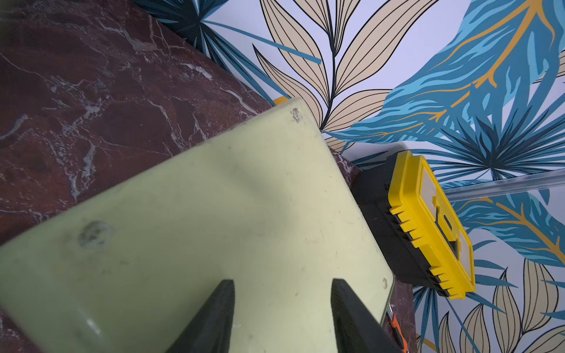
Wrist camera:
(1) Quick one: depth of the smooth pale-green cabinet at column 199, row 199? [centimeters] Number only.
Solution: 9.7
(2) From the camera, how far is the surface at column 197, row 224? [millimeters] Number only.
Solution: 94
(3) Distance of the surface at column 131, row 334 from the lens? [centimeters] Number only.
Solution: 7.4
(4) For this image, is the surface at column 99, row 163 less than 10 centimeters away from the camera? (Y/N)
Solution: N
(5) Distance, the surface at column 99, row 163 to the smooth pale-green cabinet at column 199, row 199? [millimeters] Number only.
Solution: 258
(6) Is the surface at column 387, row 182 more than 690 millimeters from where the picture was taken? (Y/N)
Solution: N
